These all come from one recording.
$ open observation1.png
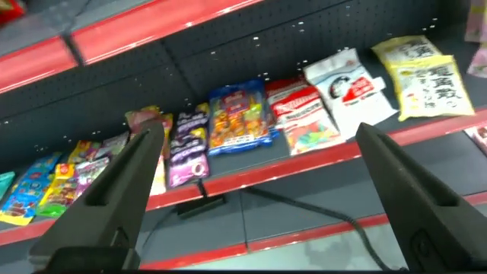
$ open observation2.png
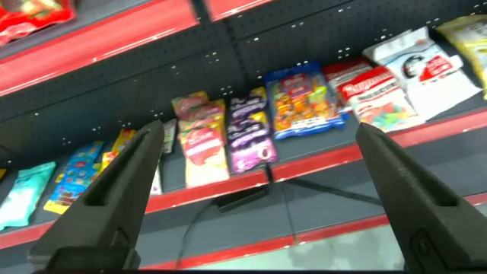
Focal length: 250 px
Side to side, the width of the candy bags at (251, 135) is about 11.8 cm.
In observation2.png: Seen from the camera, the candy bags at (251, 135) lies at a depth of 62.4 cm.
